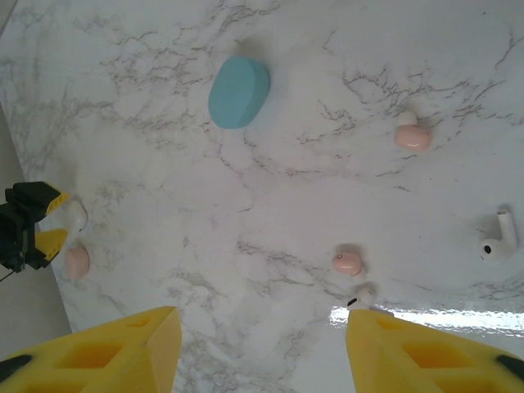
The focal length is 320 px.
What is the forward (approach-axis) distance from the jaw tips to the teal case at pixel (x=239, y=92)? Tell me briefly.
Close to 0.192 m.
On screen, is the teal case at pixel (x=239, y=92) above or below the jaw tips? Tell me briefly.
The teal case at pixel (x=239, y=92) appears above the jaw tips in the picture.
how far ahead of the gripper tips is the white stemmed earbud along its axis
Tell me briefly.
Approx. 0.082 m.
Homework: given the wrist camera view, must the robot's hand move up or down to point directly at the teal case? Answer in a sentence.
Move up in the image.
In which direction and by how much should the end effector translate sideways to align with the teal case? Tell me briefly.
Something like 0.020 m to the left.
